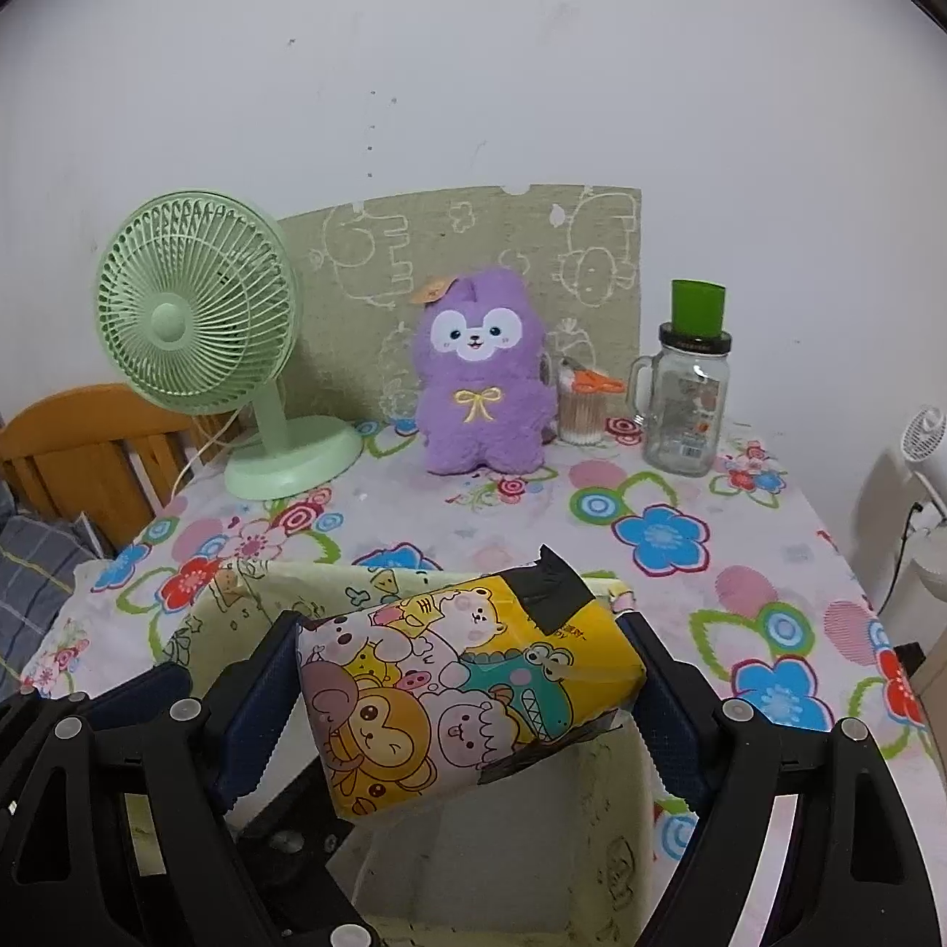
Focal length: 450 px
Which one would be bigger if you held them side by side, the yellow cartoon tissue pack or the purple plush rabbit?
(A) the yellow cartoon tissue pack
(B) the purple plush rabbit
(B)
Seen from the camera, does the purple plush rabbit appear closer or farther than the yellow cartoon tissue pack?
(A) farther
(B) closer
(A)
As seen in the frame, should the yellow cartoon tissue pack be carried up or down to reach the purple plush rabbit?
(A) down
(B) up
(B)
